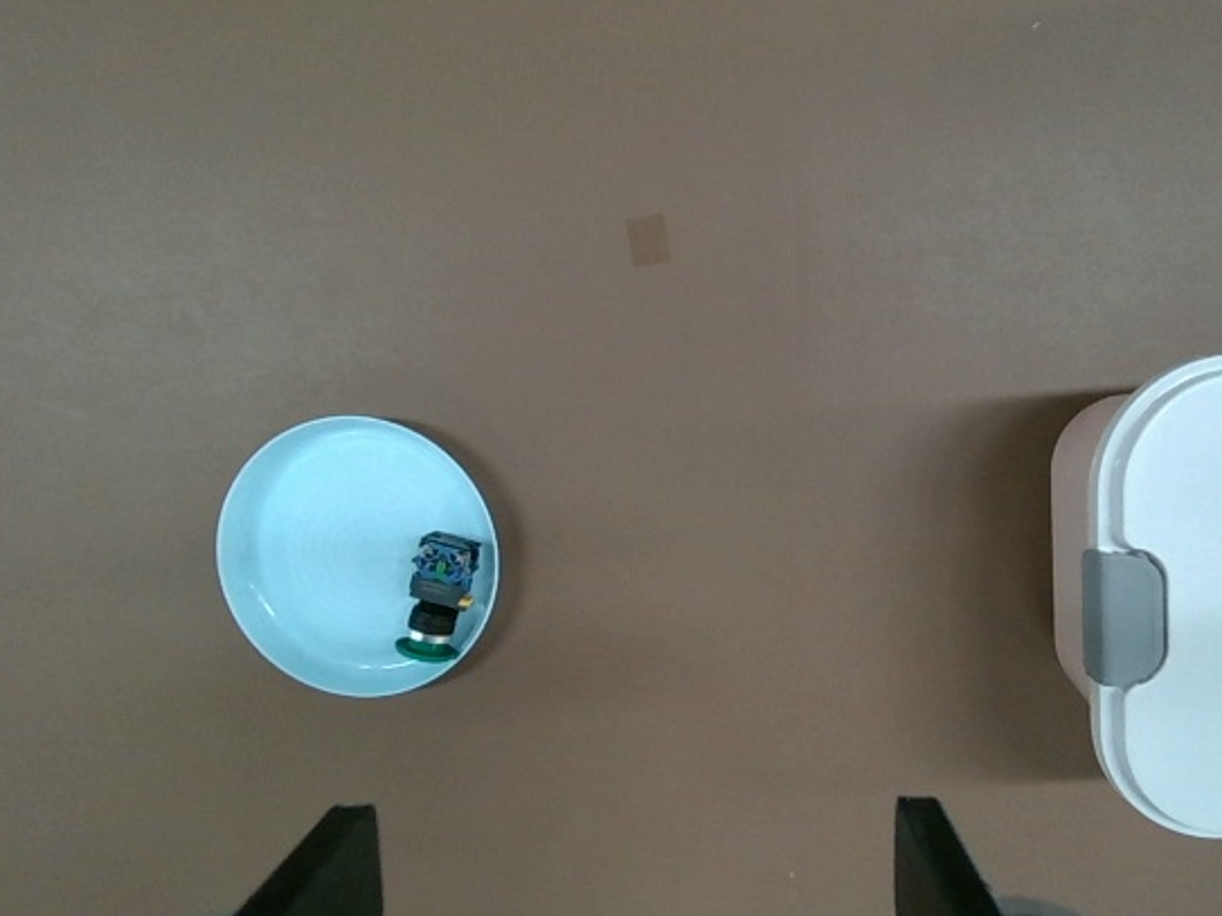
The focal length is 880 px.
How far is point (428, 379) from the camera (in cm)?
56.0
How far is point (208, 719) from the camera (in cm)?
59.8
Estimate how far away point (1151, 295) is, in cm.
53.5
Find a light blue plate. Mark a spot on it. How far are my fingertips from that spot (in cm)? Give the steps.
Where the fingertips would meet: at (643, 816), depth ≈ 16.4 cm
Light blue plate: at (311, 557), depth ≈ 57.7 cm
Forward = object depth − fingertip depth = 57.7 − 16.4 = 41.3 cm
Right of the fingertips ≈ -24.6 cm
Down from the fingertips ≈ -1.6 cm
Straight-line distance = √(forward² + right² + down²) = √(41.3² + (-24.6)² + (-1.6)²) = 48.1 cm
